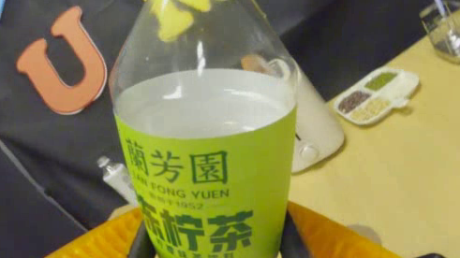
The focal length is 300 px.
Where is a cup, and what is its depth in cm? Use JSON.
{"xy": [452, 35], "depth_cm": 42.4}
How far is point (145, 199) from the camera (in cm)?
9.4
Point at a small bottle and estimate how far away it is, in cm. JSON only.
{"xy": [202, 107], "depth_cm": 8.2}
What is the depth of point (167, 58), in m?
0.086
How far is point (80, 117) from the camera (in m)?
0.854
